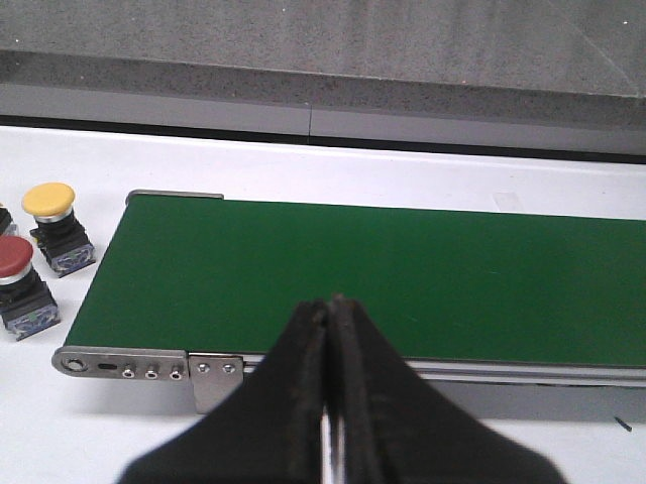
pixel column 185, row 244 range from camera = 37.6 centimetres.
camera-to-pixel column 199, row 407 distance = 34.3 centimetres.
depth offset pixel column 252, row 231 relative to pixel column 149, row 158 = -17.4 centimetres.
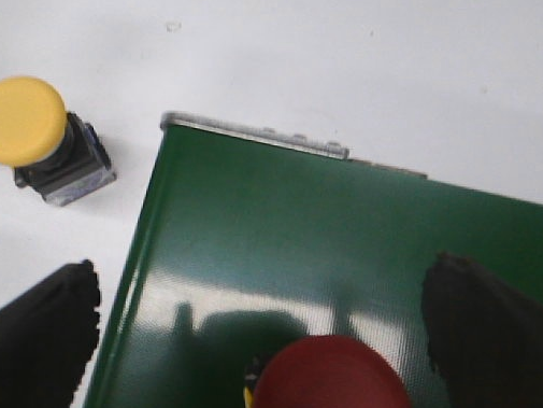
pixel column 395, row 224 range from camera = 21.1 centimetres.
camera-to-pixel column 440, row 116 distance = 29.3 centimetres.
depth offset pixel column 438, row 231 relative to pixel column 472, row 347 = 11.4 centimetres.
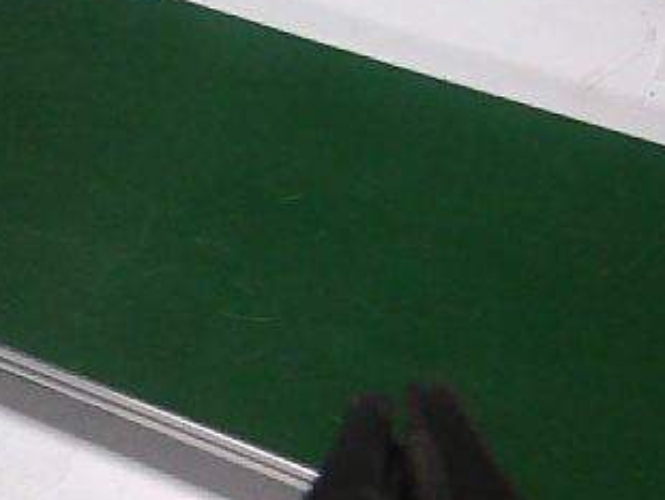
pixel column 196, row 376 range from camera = 32.6 centimetres.
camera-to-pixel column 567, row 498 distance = 29.9 centimetres.
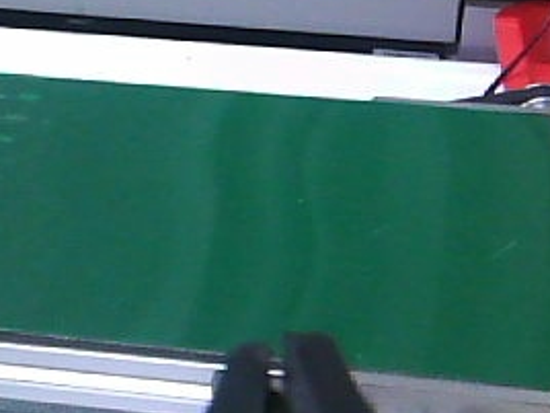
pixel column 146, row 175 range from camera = 34.0 centimetres.
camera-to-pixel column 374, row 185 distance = 33.8 centimetres.
